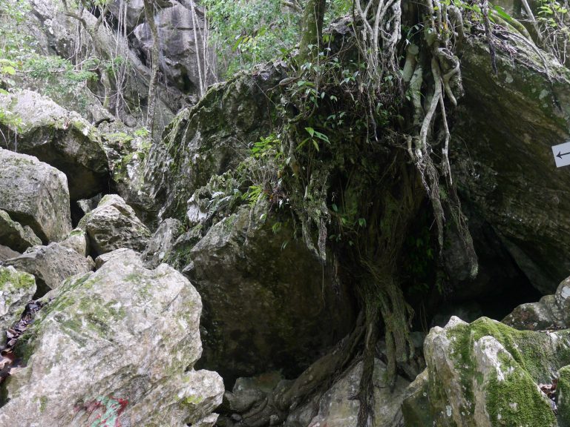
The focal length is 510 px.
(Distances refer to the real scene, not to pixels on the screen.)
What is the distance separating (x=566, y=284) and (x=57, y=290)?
4.03 metres

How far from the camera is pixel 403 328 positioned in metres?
4.88

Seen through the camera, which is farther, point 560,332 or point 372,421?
point 372,421

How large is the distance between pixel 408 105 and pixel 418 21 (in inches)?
35.3

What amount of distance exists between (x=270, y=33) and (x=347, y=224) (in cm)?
576

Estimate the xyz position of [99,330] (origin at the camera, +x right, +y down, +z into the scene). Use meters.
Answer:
(-1.24, 0.79, 3.46)

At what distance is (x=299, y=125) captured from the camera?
4.60 metres

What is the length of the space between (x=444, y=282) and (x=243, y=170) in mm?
2632

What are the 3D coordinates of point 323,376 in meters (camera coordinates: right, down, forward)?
(0.40, 1.68, 5.24)

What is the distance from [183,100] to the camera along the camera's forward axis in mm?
17646

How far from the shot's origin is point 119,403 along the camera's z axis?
340 cm

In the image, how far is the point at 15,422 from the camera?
293cm

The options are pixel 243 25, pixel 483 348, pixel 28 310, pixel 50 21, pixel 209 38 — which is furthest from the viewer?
pixel 50 21

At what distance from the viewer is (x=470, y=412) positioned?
2943 mm

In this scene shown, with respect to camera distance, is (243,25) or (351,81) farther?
(243,25)

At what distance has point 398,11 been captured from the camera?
182 inches

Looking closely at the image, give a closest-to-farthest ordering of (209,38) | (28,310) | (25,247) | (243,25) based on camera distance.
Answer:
(28,310) → (25,247) → (243,25) → (209,38)

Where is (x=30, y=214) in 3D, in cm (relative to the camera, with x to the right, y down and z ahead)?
(-351, 2, 718)

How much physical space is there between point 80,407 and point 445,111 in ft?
12.6

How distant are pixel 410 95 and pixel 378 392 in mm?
2764

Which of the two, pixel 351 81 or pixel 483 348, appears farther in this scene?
pixel 351 81

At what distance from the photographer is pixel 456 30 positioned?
186 inches

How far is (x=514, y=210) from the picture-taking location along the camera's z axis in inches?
201
